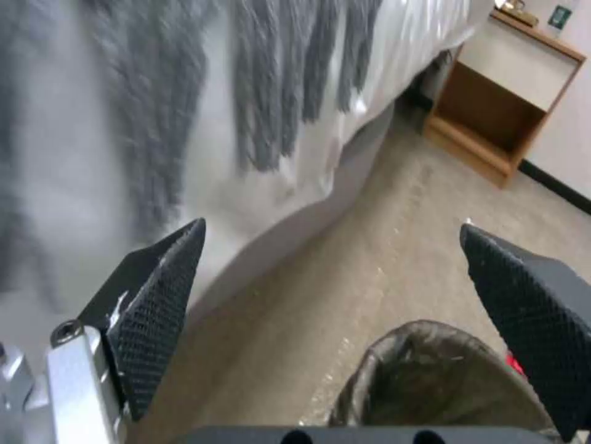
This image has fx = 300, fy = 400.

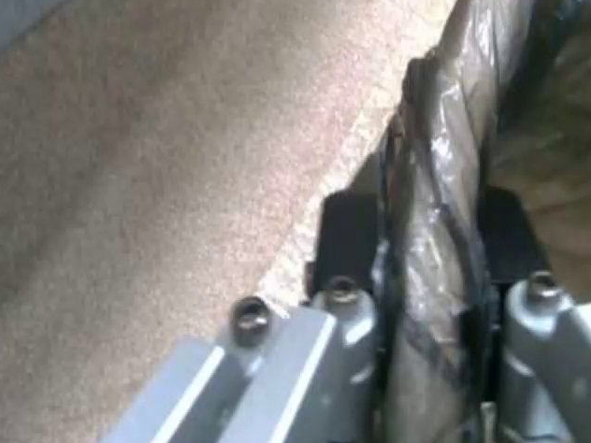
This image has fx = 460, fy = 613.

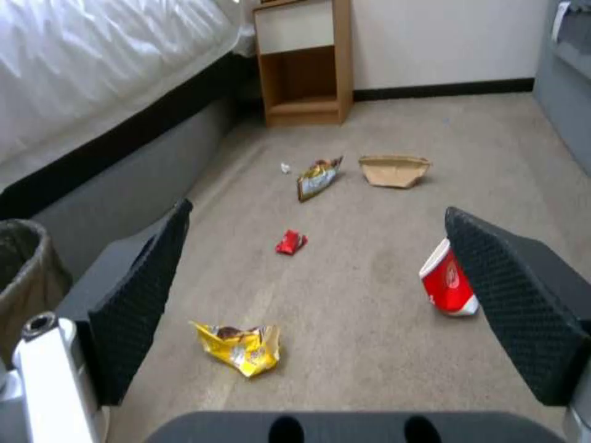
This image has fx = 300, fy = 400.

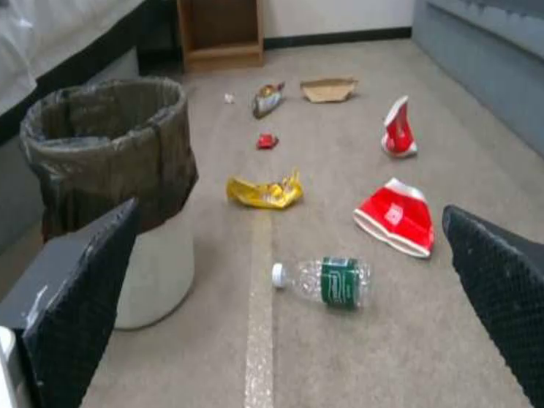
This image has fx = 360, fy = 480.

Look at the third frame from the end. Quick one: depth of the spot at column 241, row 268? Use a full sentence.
The spot at column 241, row 268 is at a depth of 305 mm.
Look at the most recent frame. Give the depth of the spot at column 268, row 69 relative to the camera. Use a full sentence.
The range from the camera to the spot at column 268, row 69 is 1702 mm.
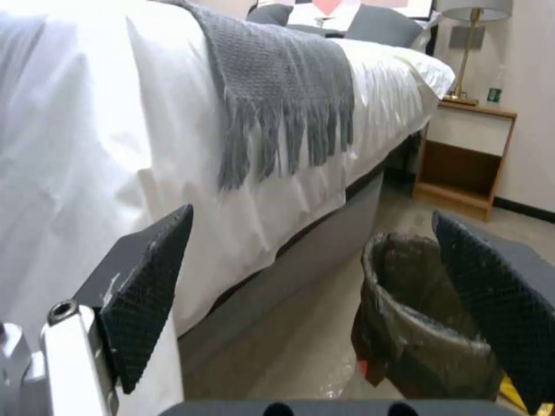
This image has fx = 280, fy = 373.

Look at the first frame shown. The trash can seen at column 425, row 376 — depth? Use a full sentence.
Relative to the camera, the trash can seen at column 425, row 376 sits at a depth of 302 mm.
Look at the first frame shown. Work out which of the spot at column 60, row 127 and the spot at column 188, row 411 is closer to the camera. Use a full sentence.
Comparing the spot at column 60, row 127 with the spot at column 188, row 411, the nearer to the camera is the spot at column 60, row 127.
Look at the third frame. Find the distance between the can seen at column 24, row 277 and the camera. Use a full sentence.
The camera sees the can seen at column 24, row 277 at a depth of 337 mm.
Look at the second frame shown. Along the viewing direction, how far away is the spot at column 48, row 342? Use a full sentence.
Looking through the camera, the spot at column 48, row 342 is about 276 mm away.
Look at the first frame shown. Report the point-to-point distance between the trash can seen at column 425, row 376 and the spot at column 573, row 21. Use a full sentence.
The trash can seen at column 425, row 376 and the spot at column 573, row 21 are 1474 mm apart.
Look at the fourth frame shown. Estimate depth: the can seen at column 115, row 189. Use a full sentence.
The can seen at column 115, row 189 is at a depth of 453 mm.
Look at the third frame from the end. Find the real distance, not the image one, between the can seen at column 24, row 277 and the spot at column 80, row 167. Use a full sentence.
Going straight from the can seen at column 24, row 277 to the spot at column 80, row 167 covers 515 mm.
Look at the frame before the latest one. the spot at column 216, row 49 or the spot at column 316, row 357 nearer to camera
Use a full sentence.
Between the spot at column 216, row 49 and the spot at column 316, row 357, the one more in the foreground is the spot at column 316, row 357.
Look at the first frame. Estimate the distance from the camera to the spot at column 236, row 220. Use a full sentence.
From where the picture was taken, the spot at column 236, row 220 is about 212 mm away.
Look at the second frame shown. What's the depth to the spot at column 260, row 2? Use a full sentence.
The spot at column 260, row 2 appears at a camera distance of 364 mm.
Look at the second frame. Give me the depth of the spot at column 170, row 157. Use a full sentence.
The camera's distance to the spot at column 170, row 157 comes out to 317 mm.
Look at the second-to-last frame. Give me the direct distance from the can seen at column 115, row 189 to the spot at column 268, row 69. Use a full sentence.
Between the can seen at column 115, row 189 and the spot at column 268, row 69, the distance is 1345 mm.
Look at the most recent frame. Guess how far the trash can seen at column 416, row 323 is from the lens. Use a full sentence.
The trash can seen at column 416, row 323 sits 379 mm from the camera.
